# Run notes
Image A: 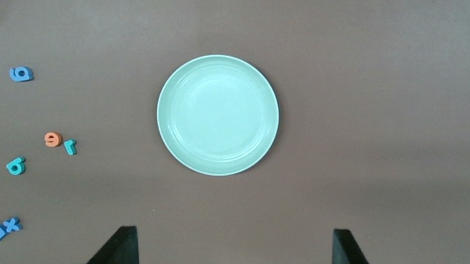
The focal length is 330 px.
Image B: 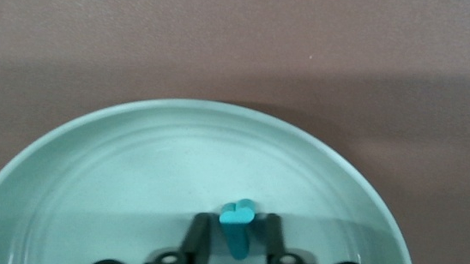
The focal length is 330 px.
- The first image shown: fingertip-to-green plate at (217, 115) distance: 40.4 centimetres
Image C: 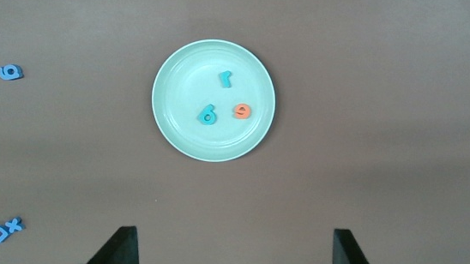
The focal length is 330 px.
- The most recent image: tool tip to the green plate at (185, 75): 41.7 centimetres
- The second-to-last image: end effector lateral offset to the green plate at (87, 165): Left 6.6 centimetres
